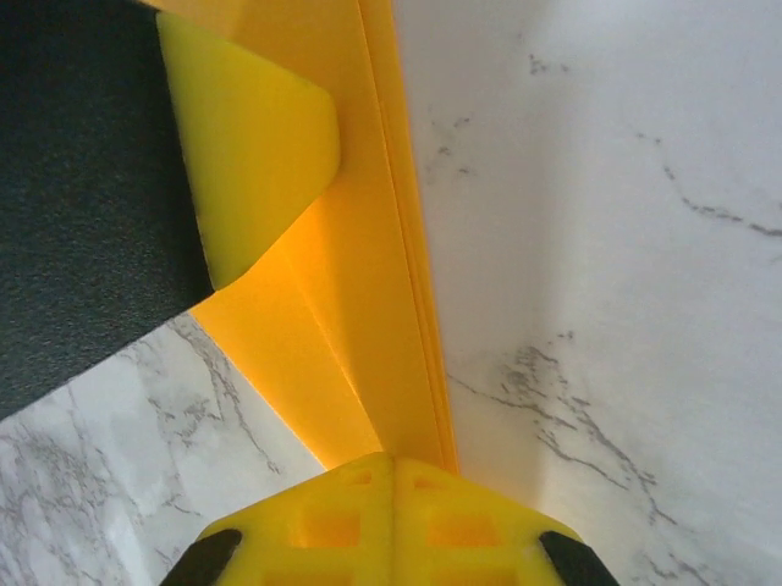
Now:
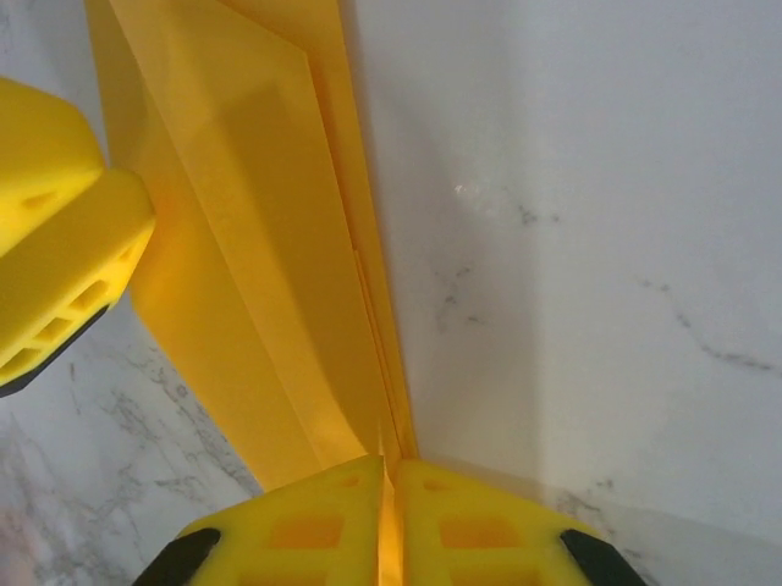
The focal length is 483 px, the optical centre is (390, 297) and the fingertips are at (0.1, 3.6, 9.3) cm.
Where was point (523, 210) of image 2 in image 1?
[533, 58]
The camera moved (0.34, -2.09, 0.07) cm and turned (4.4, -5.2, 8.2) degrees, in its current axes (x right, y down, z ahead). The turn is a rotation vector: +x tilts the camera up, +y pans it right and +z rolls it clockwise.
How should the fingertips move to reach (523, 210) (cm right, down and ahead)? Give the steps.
Match in image 1: (533, 58)
Lens distortion: small
With the camera's turn undone = (533, 58) rotated by (-4.4, 5.2, -8.2) degrees = (543, 76)
Shift in y = 76 - 210 = -134 px
Pixels from centre = 76 - 297 = -221 px
Depth = (focal length * move down - pixels from centre * move ahead) / shift = (483 * (-2.09) - (-221) * 0.07) / (-134) = (-1009.47 - (-15.47)) / (-134) = -994 / (-134) = 7.4 cm
Right of the camera = (x - centre x) * depth / focal length = (523 - 390) * 7.4 / 483 = 2.0 cm
Down from the camera = (y - centre y) * depth / focal length = (210 - 297) * 7.4 / 483 = -1.3 cm
From the fingertips = (right, down, depth) - fingertips = (2.0, -1.3, 7.4) - (0.1, 3.6, 9.3) = (1.9, -4.9, -1.9) cm
Between the fingers? no
